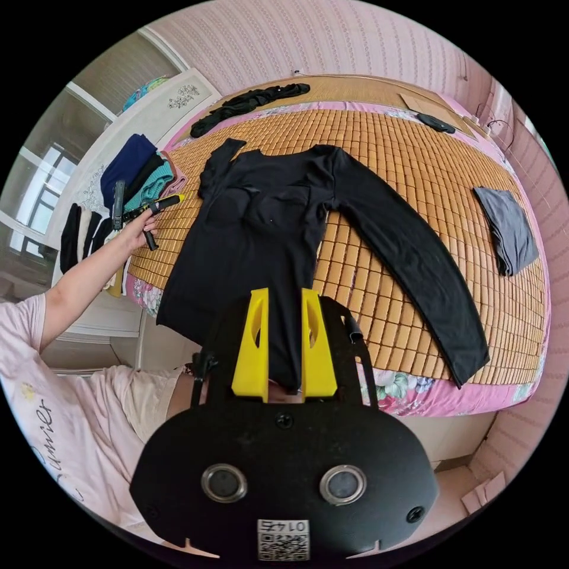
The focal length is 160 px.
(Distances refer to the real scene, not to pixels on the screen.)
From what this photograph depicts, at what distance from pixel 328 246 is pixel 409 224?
17.2 cm

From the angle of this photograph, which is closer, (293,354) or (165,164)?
(293,354)

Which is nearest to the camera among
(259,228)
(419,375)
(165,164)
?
(419,375)

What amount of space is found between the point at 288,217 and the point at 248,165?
0.869 feet

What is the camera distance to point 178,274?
388 mm

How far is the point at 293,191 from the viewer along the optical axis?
1.053 ft

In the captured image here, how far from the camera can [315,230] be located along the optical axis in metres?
0.289

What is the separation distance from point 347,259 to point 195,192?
53.6 cm

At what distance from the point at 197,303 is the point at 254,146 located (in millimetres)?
542

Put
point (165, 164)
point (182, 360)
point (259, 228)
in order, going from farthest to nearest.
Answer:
point (182, 360)
point (165, 164)
point (259, 228)

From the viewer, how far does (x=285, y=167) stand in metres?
0.365

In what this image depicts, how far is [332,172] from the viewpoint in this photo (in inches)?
12.28

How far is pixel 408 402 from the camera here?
203 mm

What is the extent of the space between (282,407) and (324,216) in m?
0.312

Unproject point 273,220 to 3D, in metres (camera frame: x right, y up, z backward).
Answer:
(-0.021, 0.144, -0.320)

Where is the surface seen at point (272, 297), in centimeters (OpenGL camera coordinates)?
(-2.1, -1.2, -29.9)

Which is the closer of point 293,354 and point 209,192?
point 293,354

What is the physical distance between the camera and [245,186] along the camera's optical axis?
0.380 metres

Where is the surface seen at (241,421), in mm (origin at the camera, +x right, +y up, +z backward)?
(-14, -43, -43)

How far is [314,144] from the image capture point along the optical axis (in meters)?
0.366

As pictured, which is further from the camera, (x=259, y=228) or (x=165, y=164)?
(x=165, y=164)

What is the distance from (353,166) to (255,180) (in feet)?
0.826

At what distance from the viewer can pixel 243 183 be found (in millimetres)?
388
